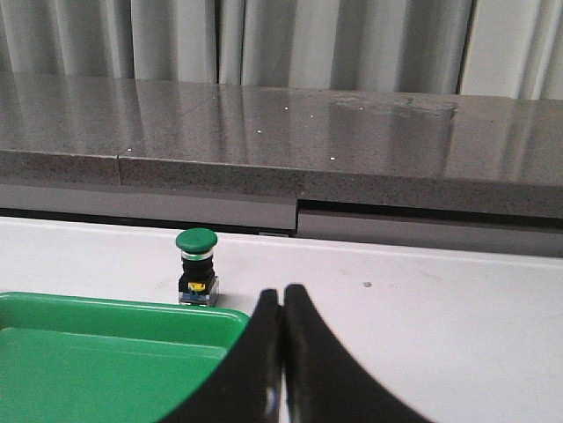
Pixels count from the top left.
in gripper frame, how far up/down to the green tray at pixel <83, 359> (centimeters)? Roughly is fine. It's 18 cm down in the gripper's frame.
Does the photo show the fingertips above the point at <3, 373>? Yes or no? Yes.
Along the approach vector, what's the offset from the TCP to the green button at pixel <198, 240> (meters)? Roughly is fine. 0.26 m forward.
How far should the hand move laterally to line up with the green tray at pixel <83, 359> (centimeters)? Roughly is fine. Probably 17 cm left.
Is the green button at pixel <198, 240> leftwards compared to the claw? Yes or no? Yes.
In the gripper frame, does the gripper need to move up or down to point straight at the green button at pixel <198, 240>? The gripper should go down.
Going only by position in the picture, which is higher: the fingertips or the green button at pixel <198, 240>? In the picture, the green button at pixel <198, 240> appears higher than the fingertips.
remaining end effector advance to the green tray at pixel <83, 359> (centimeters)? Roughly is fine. Close to 19 cm.
